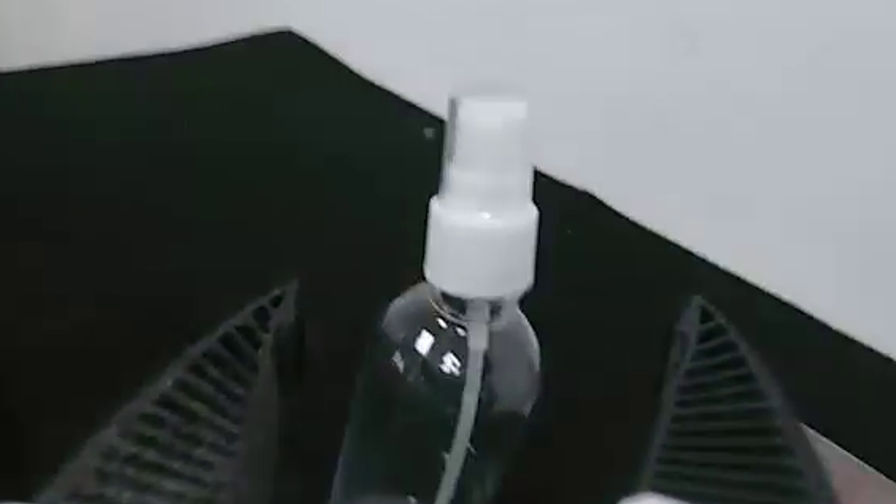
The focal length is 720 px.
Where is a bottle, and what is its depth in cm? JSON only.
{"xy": [451, 369], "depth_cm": 15.5}
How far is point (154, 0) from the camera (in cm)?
67.9
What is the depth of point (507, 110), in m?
0.144
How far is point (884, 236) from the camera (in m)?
0.354
